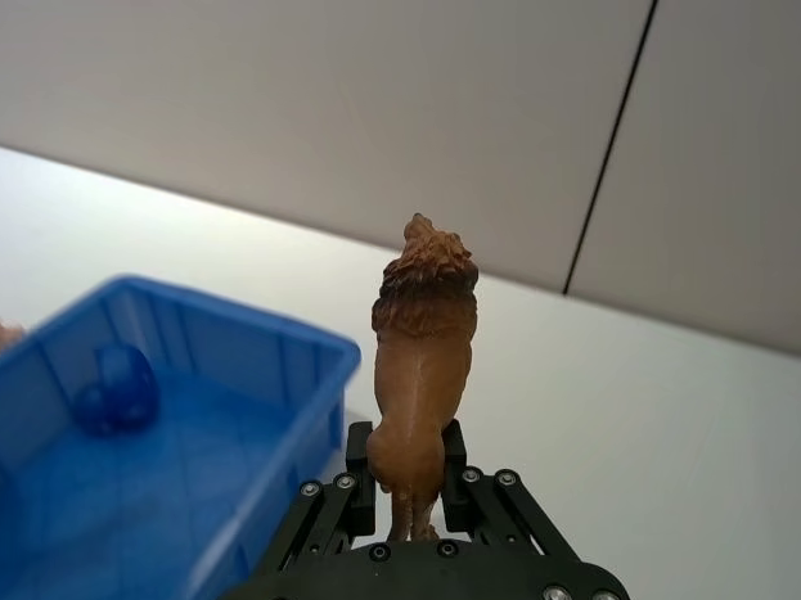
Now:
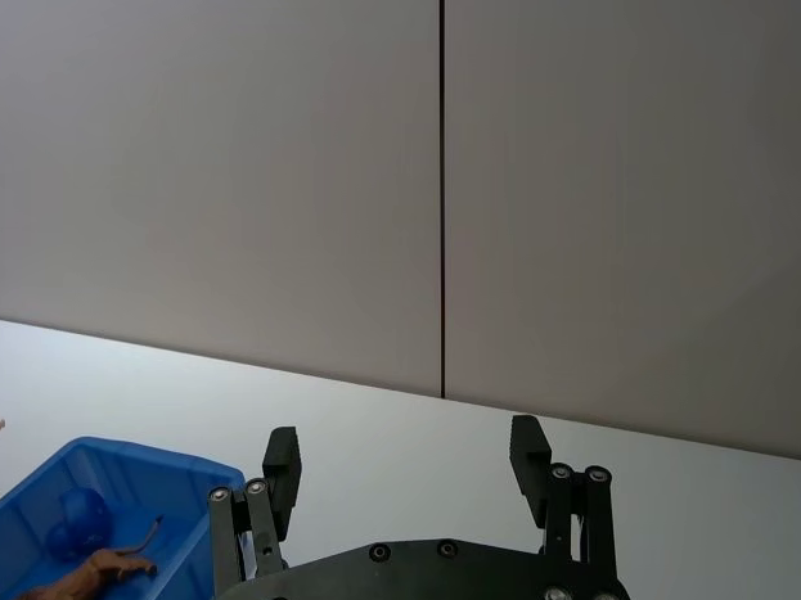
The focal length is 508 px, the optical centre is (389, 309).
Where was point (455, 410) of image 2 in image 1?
[585, 312]
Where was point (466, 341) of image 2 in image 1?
[620, 225]
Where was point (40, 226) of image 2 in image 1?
[64, 21]
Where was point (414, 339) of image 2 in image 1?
[548, 217]
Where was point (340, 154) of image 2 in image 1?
out of view
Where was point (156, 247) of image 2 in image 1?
[217, 61]
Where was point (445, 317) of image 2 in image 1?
[601, 190]
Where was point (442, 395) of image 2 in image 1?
[565, 289]
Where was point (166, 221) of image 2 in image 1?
[237, 23]
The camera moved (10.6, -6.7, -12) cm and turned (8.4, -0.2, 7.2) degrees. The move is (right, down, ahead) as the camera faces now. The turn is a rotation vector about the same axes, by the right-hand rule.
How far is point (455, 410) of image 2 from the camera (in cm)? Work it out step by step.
Match in image 1: (585, 312)
Lens distortion: small
Corrected for the turn = (585, 312) rotated by (-8.4, 0.2, -7.2) degrees = (592, 362)
Shift in x = 592 - 455 = 137 px
Pixels from centre = 592 - 389 = 203 px
Depth = (focal length * move right - pixels from centre * move ahead) / shift = (508 * 10.6 - 203 * (-12)) / 137 = (5384.8 - (-2436)) / 137 = 7820.8 / 137 = 57.1 cm
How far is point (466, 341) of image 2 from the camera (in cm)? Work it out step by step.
Match in image 1: (620, 225)
Lens distortion: small
Corrected for the turn = (620, 225) rotated by (-8.4, 0.2, -7.2) degrees = (611, 272)
Shift in x = 611 - 466 = 145 px
Pixels from centre = 611 - 389 = 222 px
Depth = (focal length * move right - pixels from centre * move ahead) / shift = (508 * 10.6 - 222 * (-12)) / 145 = (5384.8 - (-2664)) / 145 = 8048.8 / 145 = 55.5 cm
